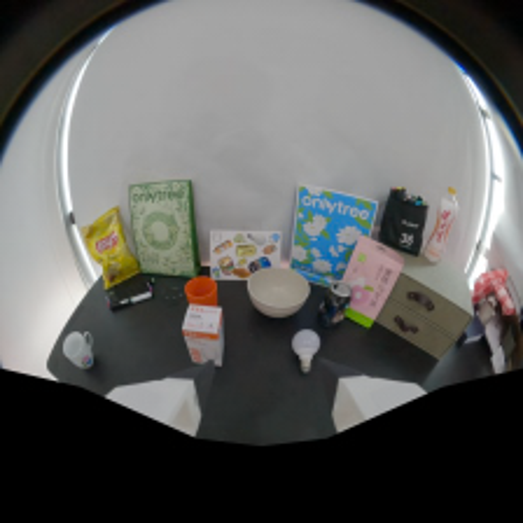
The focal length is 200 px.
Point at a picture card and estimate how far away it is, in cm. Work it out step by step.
Position in the image: (246, 253)
Endpoints: (211, 254), (279, 254)
Size in the image = 279 - 211 = 68 px
True size ≈ 20.1 cm
Distance from the camera = focal length · true size / size in the image = 200 · 20.1 / 68 = 59.1 cm
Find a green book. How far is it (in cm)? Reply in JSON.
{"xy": [162, 227], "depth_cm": 53.2}
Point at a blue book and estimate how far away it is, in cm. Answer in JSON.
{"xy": [332, 232], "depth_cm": 50.8}
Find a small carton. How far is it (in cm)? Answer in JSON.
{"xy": [201, 332], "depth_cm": 30.7}
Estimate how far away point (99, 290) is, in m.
0.516
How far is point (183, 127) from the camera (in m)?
0.404
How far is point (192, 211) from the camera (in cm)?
52.9
